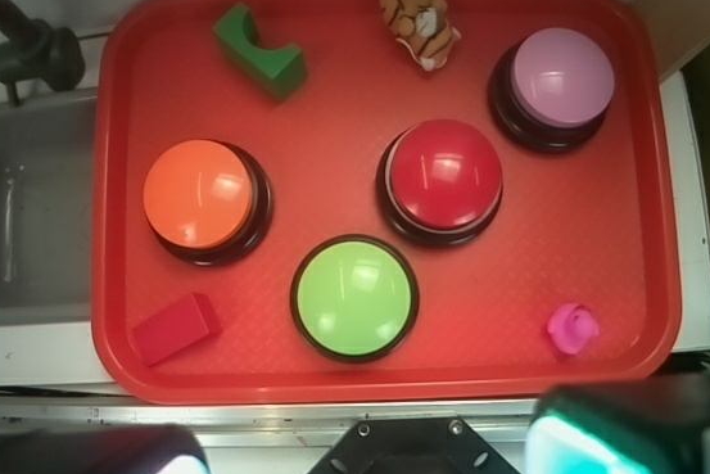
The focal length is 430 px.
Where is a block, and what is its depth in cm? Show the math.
Position in the image: (182, 324)
Edges: (136, 346), (213, 309)
Span in the image = sqrt((213 - 136)**2 + (346 - 309)**2) = 85 px
Physical span ~ 5.8 cm
Distance = focal length * physical span / span in the image = 430 * 5.8 / 85 = 29.3 cm
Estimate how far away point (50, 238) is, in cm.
30.4
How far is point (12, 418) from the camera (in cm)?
29.3
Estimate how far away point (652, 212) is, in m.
0.284
